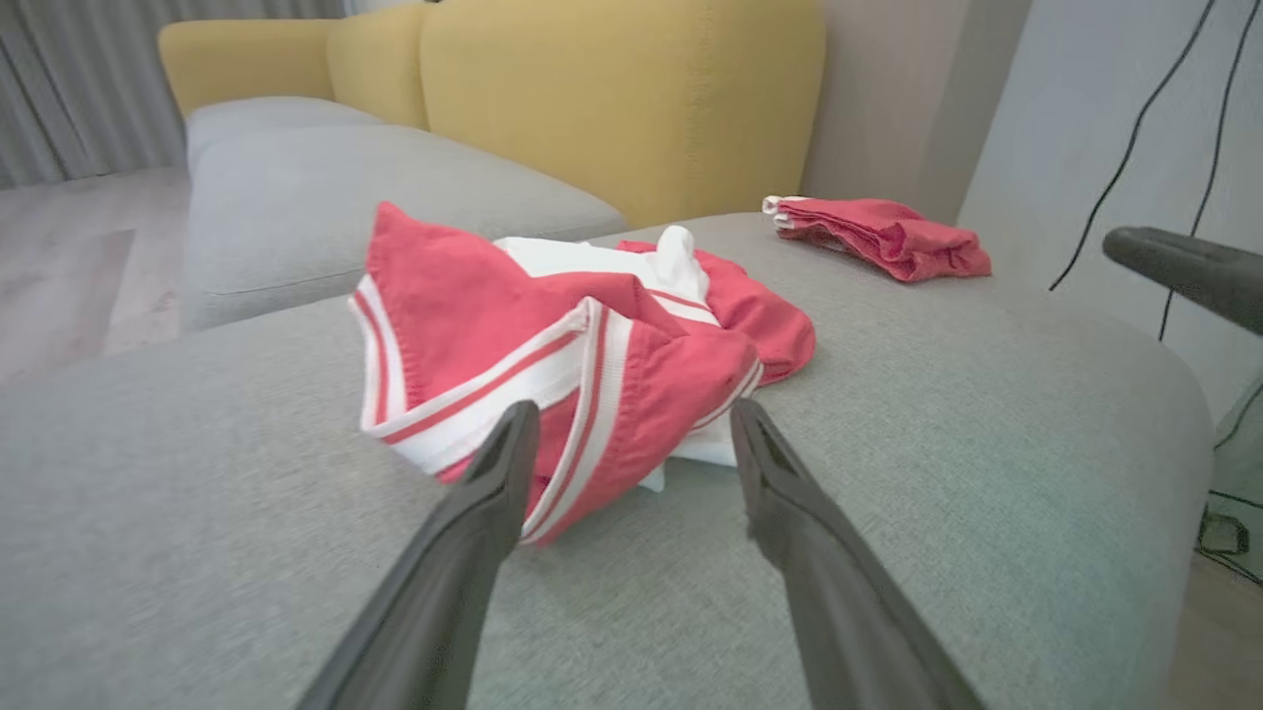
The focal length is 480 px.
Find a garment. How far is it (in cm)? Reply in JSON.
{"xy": [488, 336], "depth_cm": 17.1}
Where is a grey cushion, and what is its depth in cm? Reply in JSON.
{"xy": [993, 420], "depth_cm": 26.1}
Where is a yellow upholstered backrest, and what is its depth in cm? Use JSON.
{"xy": [642, 97], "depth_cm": 72.3}
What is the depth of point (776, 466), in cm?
8.5
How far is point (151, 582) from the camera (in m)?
0.149
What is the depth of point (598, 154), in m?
0.844
